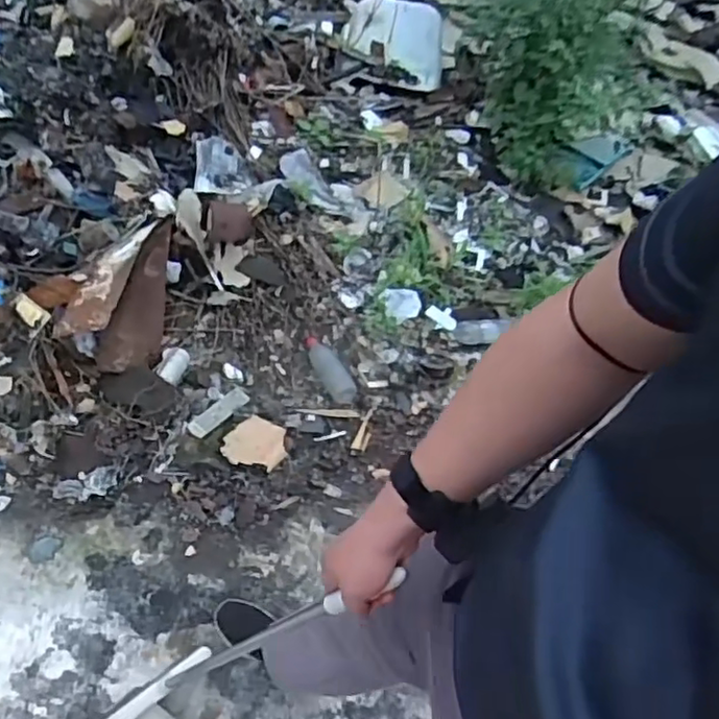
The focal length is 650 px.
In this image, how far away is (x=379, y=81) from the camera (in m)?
2.805

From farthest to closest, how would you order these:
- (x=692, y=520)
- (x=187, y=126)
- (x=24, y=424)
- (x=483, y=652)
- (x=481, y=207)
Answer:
(x=481, y=207) > (x=187, y=126) > (x=24, y=424) > (x=483, y=652) > (x=692, y=520)

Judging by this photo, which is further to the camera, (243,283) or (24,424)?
(243,283)

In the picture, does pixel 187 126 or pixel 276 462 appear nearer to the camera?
pixel 276 462

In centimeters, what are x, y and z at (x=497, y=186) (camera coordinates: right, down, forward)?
(46.0, -59.4, 265.1)

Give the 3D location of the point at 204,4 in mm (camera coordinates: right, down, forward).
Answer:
(-551, -1161, 2356)

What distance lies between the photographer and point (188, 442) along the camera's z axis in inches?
63.74

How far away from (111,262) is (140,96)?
2.391ft

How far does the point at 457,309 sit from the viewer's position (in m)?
2.188

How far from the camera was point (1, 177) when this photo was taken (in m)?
1.829

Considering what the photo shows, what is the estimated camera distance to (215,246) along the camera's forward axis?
77.26 inches

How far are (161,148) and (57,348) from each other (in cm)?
84.2

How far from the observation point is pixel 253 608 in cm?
136.6

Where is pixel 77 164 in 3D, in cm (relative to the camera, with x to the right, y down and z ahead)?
(-84.4, -56.7, 192.7)

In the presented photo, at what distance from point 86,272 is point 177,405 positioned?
0.444 metres

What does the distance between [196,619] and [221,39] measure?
6.567ft

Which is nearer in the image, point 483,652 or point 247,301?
point 483,652

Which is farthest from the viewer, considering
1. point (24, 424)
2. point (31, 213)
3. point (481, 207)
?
point (481, 207)

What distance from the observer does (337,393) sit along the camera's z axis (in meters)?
1.861

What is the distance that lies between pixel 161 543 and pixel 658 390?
134.8 centimetres

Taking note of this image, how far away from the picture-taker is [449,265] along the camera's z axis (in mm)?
2294

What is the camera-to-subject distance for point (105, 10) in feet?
7.364
